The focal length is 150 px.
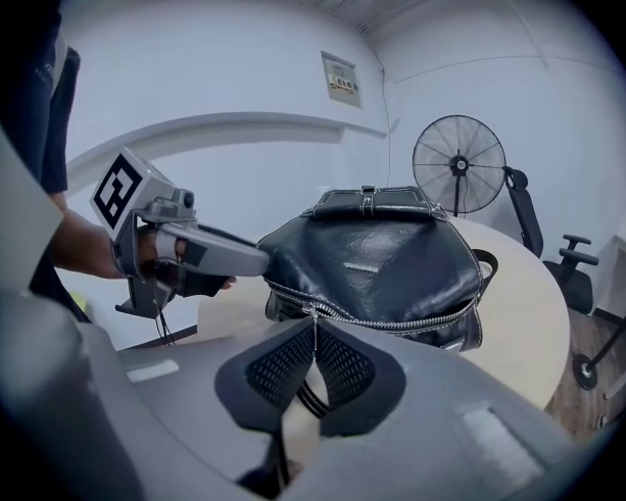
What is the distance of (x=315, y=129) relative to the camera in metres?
1.061

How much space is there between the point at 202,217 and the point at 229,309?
34.77 inches

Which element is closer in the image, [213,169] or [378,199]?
[378,199]

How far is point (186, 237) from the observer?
0.105 m

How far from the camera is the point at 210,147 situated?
0.749 meters

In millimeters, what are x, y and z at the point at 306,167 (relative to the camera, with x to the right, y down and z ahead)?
(-51, -657, 1133)

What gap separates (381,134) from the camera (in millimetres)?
1327

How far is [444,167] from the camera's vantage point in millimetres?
867

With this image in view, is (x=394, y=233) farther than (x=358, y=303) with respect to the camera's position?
Yes

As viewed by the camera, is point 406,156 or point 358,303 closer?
point 358,303

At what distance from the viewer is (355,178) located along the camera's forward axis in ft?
4.521

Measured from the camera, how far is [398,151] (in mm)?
1316

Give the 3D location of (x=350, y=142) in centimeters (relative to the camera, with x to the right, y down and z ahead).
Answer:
(34.8, -100.2, 122.5)

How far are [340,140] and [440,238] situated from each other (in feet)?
4.708

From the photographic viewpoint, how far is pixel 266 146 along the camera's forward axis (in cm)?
92.8

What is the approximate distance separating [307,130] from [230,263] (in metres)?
1.333

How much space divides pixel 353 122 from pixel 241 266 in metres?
1.545

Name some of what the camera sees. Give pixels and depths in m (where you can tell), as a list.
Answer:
- standing fan (458, 161)
- zipper (398, 324): 0.105 m
